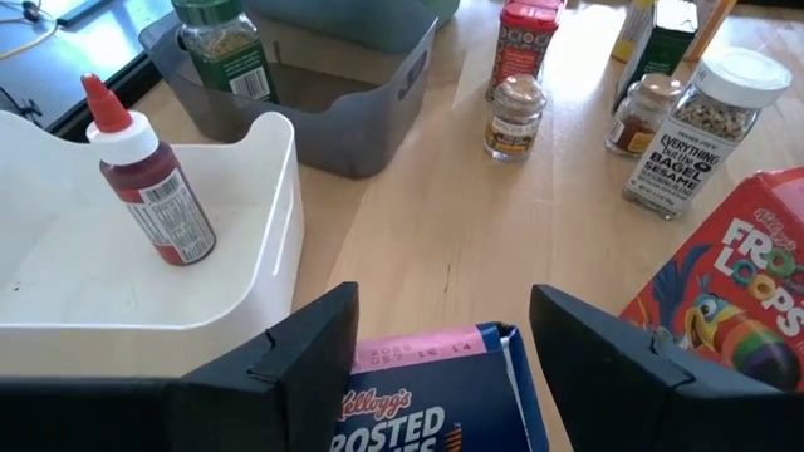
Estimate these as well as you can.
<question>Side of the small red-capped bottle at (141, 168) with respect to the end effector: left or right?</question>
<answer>Left, I think.</answer>
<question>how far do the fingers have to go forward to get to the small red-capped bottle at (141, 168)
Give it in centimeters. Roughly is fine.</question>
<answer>Still 11 centimeters.</answer>
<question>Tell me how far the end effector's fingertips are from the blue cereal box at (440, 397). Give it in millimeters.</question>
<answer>Distance is 25 millimeters.</answer>
